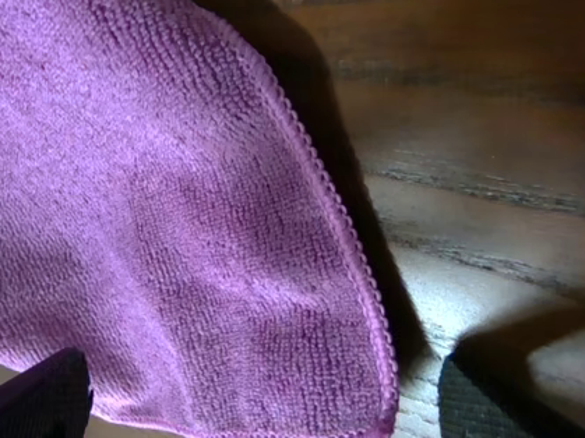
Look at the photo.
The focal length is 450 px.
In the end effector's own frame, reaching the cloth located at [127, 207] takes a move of 1.6 in to the left, 0.7 in up and 2.1 in forward.
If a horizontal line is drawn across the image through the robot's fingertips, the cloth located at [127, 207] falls above it.
